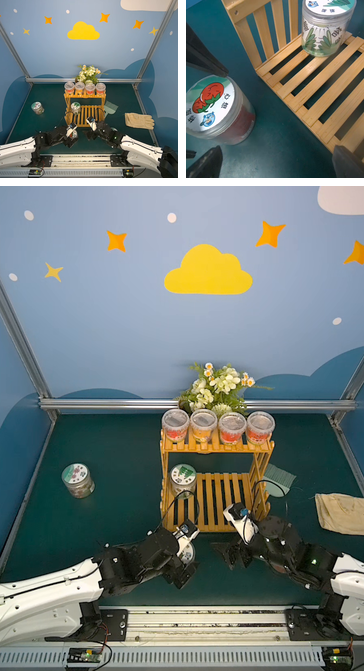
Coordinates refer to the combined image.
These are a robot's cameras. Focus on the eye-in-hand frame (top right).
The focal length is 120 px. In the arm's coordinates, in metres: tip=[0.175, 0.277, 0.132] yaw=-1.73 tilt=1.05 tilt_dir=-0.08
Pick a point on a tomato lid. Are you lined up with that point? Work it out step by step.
Tomato lid: pixel (209, 107)
Spot straight below the gripper: (286, 163)
Gap right in the picture ≈ -0.093 m
Gap up in the picture ≈ 0.055 m
Picture right, in the arm's axes = (cos(yaw), sin(yaw)) = (cos(-1.73), sin(-1.73)) = (-0.159, -0.987)
Picture up, in the arm's axes = (-sin(yaw), cos(yaw)) = (0.987, -0.159)
Move = gap right · picture right + gap up · picture up = -0.093 · (-0.159, -0.987) + 0.055 · (0.987, -0.159) = (0.069, 0.083) m
Target = tip + move = (0.175, 0.277) + (0.069, 0.083) = (0.244, 0.360) m
Distance to move = √(0.069² + 0.083²) = 0.108 m
Lined up (within 0.02 m)? 0.108 ≥ 0.02, so no
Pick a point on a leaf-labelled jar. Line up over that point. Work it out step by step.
Leaf-labelled jar: pixel (326, 24)
Spot straight below the gripper: (286, 163)
Gap right in the picture ≈ 0.080 m
Gap up in the picture ≈ 0.179 m
Picture right, in the arm's axes = (cos(yaw), sin(yaw)) = (cos(-1.73), sin(-1.73)) = (-0.159, -0.987)
Picture up, in the arm's axes = (-sin(yaw), cos(yaw)) = (0.987, -0.159)
Move = gap right · picture right + gap up · picture up = 0.080 · (-0.159, -0.987) + 0.179 · (0.987, -0.159) = (0.164, -0.107) m
Target = tip + move = (0.175, 0.277) + (0.164, -0.107) = (0.339, 0.170) m
Distance to move = √(0.164² + (-0.107)²) = 0.196 m
Lined up to begin with (within 0.02 m)? 0.196 ≥ 0.02, so no
